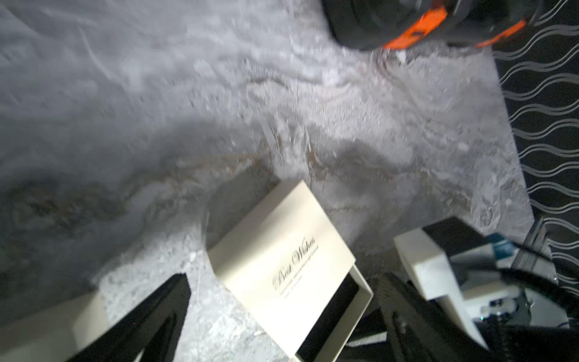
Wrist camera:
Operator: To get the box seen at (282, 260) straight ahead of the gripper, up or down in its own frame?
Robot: down
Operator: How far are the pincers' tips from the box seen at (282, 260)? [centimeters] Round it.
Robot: roughly 4 centimeters
